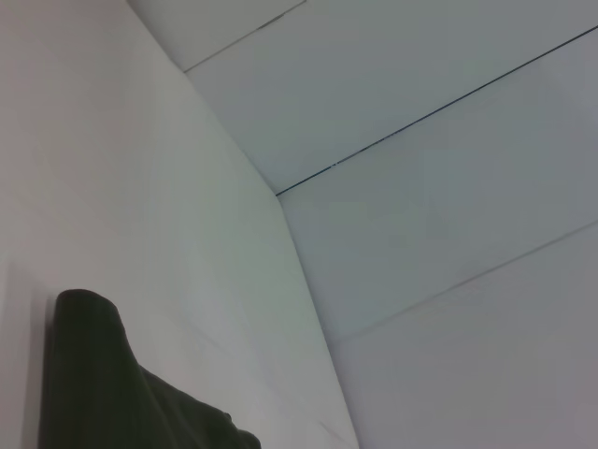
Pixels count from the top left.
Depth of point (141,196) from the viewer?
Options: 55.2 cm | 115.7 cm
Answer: 55.2 cm
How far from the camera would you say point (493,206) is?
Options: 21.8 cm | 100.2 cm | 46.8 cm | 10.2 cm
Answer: 100.2 cm
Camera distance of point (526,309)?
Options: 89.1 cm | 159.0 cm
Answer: 89.1 cm
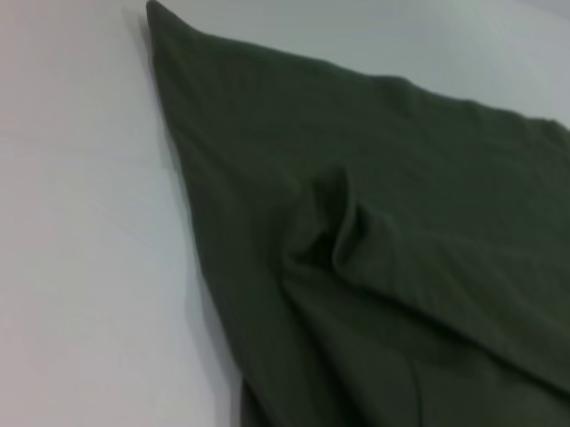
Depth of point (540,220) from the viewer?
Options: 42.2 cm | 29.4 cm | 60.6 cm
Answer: 42.2 cm
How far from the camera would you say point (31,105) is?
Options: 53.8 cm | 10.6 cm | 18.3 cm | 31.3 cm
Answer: 31.3 cm
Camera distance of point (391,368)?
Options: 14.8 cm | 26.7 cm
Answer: 26.7 cm
